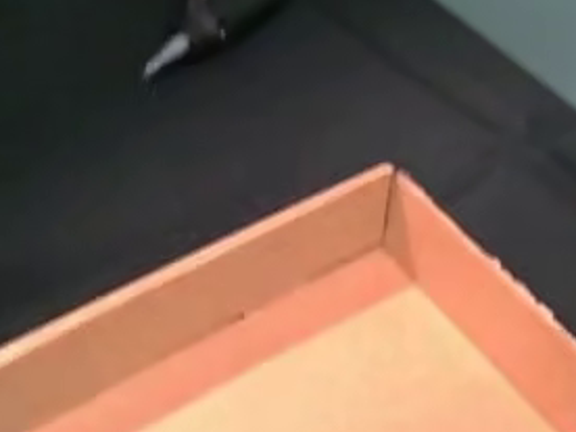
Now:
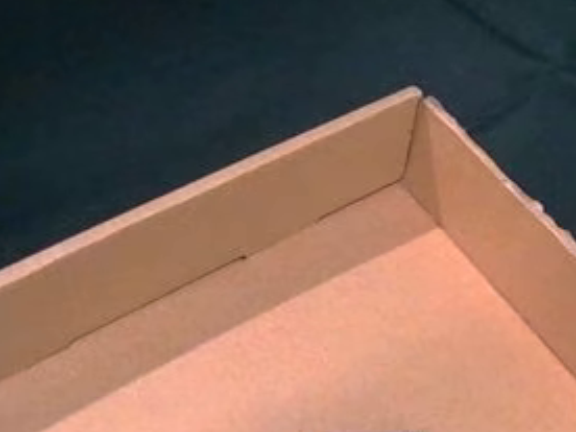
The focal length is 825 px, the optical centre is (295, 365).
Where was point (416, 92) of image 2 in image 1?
[388, 169]
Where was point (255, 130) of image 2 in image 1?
[250, 203]
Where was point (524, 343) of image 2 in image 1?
[492, 382]
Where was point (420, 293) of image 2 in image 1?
[399, 341]
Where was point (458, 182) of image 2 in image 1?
[427, 244]
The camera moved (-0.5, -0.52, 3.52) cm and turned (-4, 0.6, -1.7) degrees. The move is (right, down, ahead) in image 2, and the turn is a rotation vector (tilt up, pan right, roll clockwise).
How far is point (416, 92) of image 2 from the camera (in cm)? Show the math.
Same point in image 1: (388, 169)
Lens distortion: small
With the camera's turn undone = (388, 169) rotated by (4, -0.6, 1.7) degrees = (388, 110)
Shift in x = 388 - 416 = -28 px
Pixels from centre = 388 - 295 = 93 px
Depth = (focal length * move right - pixels from centre * move ahead) / shift = (825 * (-0.5) - 93 * 3.52) / (-28) = (-412.5 - 327.36) / (-28) = -739.86 / (-28) = 26.4 cm
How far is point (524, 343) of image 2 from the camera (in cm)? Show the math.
Same point in image 1: (492, 382)
Lens distortion: small
With the camera's turn undone = (492, 382) rotated by (4, -0.6, 1.7) degrees = (483, 330)
Shift in x = 483 - 524 = -41 px
Pixels from centre = 483 - 295 = 188 px
Depth = (focal length * move right - pixels from centre * move ahead) / shift = (825 * (-0.5) - 188 * 3.52) / (-41) = (-412.5 - 661.76) / (-41) = -1074.26 / (-41) = 26.2 cm
